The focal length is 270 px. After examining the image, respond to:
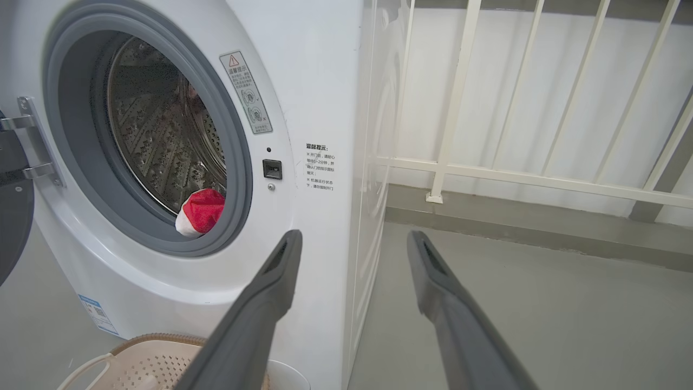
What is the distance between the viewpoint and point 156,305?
46.9 cm

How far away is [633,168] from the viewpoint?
98.3cm

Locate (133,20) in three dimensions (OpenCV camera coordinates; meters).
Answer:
(-0.219, -0.203, 0.263)

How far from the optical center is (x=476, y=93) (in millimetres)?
1061

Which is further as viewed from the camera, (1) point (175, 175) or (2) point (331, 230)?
(1) point (175, 175)

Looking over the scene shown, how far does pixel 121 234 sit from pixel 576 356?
100.0 cm

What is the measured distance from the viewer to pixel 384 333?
658 millimetres

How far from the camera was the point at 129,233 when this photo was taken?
0.427 metres

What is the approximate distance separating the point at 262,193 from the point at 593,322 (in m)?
0.932

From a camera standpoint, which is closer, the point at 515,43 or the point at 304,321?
the point at 304,321

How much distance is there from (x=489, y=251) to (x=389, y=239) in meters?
0.374

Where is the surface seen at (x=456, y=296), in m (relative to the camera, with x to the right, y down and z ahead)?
(0.031, 0.023, 0.074)

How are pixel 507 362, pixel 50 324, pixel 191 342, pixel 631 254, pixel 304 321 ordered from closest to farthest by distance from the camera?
pixel 507 362, pixel 304 321, pixel 191 342, pixel 50 324, pixel 631 254

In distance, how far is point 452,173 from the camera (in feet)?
3.761

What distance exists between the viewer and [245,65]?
0.257 m

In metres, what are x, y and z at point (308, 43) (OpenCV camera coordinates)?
(-0.030, -0.144, 0.218)

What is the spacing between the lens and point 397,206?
1.146 metres

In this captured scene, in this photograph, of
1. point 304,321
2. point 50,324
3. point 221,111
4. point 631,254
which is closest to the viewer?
point 221,111

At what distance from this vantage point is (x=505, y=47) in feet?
3.178

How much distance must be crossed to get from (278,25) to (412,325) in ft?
2.244

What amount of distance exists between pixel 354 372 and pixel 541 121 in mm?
1133

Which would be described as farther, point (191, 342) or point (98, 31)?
point (191, 342)

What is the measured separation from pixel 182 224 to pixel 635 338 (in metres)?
1.089
